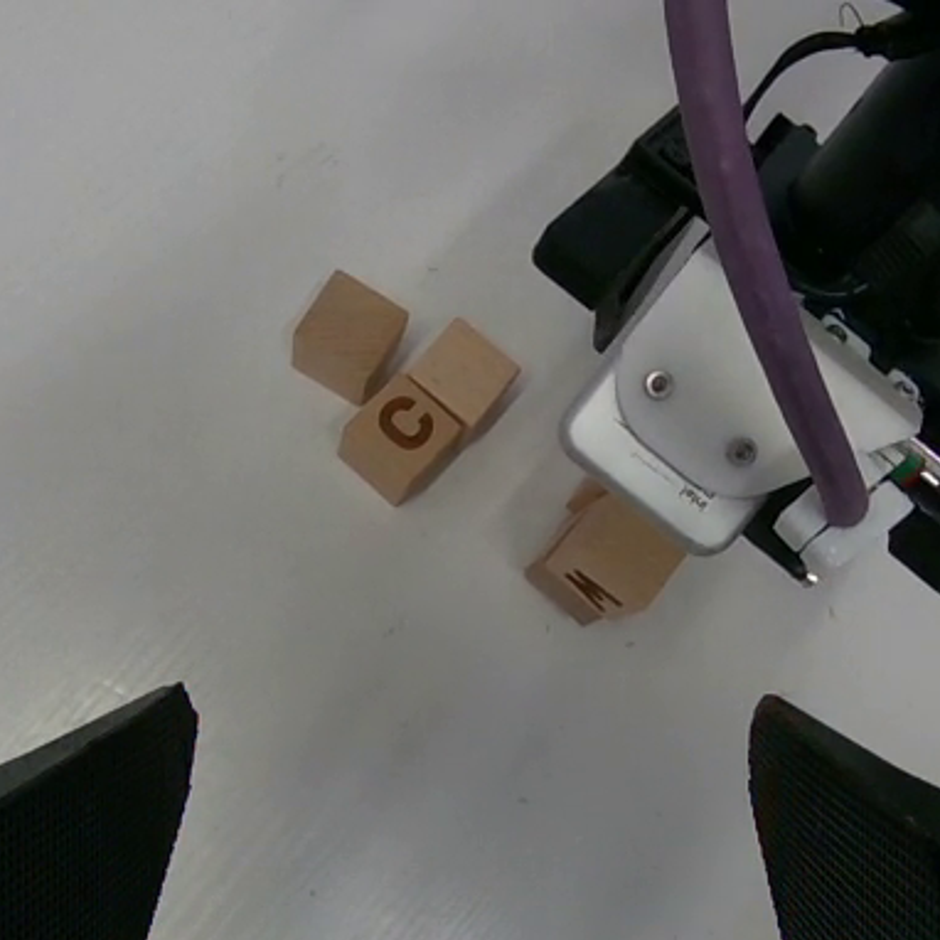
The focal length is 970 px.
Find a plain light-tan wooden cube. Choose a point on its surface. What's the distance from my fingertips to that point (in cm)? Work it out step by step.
Where the fingertips would meet: pixel (465, 711), depth ≈ 14.9 cm
Plain light-tan wooden cube: pixel (461, 370), depth ≈ 33.8 cm
Ahead = object depth - fingertip depth = 33.8 - 14.9 = 18.9 cm
Right of the fingertips ≈ -0.9 cm
Down from the fingertips ≈ -9.7 cm
Straight-line distance = √(ahead² + right² + down²) = √(18.9² + (-0.9)² + (-9.7)²) = 21.3 cm
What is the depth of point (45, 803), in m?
0.103
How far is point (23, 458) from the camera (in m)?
0.327
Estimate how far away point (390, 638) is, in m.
0.347
